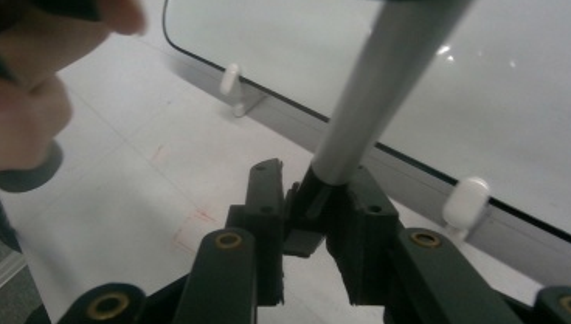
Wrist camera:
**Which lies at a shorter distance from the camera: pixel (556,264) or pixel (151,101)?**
pixel (556,264)

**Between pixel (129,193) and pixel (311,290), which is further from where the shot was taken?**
pixel (129,193)

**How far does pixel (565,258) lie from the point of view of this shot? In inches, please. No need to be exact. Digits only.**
6

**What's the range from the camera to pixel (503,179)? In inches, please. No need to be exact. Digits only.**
6

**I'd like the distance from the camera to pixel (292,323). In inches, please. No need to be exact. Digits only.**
6

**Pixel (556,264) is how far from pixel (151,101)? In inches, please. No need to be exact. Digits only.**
12

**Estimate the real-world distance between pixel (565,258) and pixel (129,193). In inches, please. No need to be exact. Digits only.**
10

